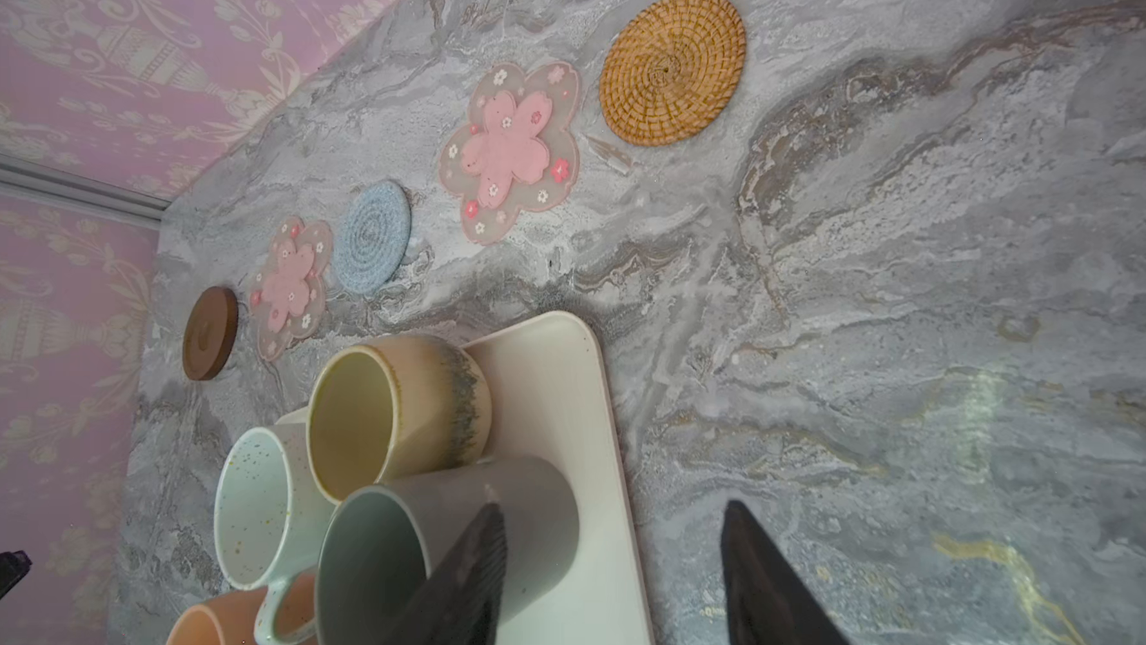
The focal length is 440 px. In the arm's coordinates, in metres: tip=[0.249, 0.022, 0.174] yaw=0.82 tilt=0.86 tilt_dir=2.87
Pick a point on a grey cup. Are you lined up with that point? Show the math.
Grey cup: at (456, 490)
Where the gripper would land if lowered straight down: (747, 455)
Offset right in the image ≈ -0.124 m
Offset up in the image ≈ -0.012 m
Image right, in the arm's axes = (cos(yaw), sin(yaw)) = (cos(0.82), sin(0.82)) = (0.682, 0.731)
Image up, in the arm's axes = (-sin(yaw), cos(yaw)) = (-0.731, 0.682)
Move = offset right × image right + offset up × image up = -0.124 × (0.682, 0.731) + (-0.012) × (-0.731, 0.682) = (-0.076, -0.099) m
Target = tip + move = (0.249, 0.022) + (-0.076, -0.099) = (0.173, -0.077) m
Distance to move = √((-0.076)² + (-0.099)²) = 0.125 m
Lined up (within 0.02 m)? 0.125 ≥ 0.02, so no
